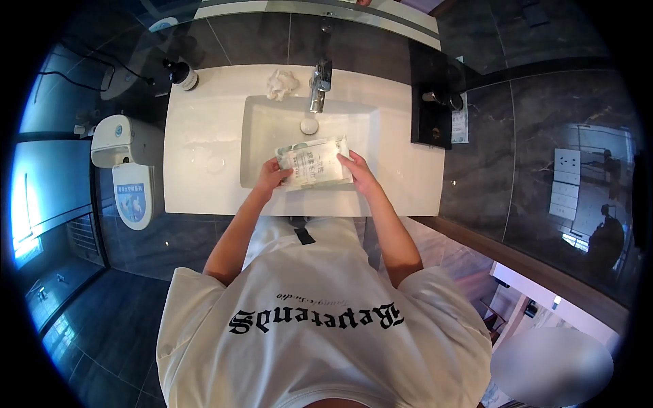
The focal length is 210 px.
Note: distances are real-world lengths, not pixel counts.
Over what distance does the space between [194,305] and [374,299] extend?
0.29m

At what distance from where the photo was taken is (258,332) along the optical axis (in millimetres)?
225

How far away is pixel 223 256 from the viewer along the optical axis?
41.4 cm

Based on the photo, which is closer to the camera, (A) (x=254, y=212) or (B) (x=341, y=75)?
(A) (x=254, y=212)

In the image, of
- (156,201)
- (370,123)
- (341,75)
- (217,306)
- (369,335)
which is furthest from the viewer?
(156,201)

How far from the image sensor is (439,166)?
79.0 centimetres

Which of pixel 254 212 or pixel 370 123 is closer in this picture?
pixel 254 212

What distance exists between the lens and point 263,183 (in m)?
0.52

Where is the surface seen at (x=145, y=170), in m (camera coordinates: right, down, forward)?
(-1.094, -0.195, 0.859)

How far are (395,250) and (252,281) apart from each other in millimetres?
320

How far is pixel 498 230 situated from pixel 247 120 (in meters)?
0.91

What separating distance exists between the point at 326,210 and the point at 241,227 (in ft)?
1.05

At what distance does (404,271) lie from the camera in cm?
43.9

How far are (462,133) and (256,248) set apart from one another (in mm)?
852

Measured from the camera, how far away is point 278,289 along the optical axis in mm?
311

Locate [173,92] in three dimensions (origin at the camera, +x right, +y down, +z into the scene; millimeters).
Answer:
(-573, -406, 519)

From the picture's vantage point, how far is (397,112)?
2.317 feet

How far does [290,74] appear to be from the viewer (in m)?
0.59

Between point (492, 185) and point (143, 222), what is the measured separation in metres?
1.79

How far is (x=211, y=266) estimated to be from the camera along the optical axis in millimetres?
391

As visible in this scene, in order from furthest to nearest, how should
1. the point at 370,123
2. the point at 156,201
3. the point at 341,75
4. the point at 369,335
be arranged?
the point at 156,201 > the point at 370,123 > the point at 341,75 > the point at 369,335

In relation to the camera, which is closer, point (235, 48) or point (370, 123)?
point (235, 48)

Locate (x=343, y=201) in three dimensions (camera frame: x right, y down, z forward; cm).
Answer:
(4.3, -0.4, 71.7)
